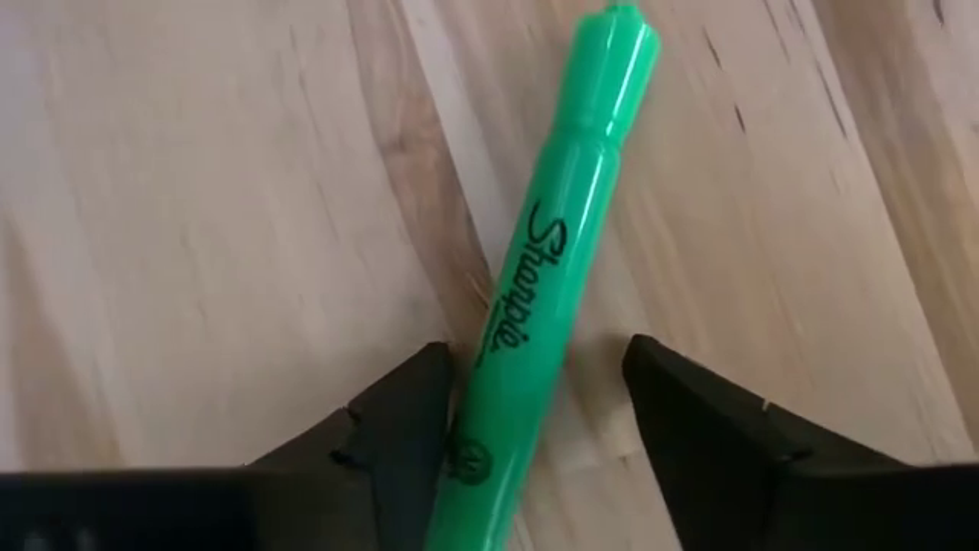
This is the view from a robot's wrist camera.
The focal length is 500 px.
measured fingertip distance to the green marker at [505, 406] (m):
0.02
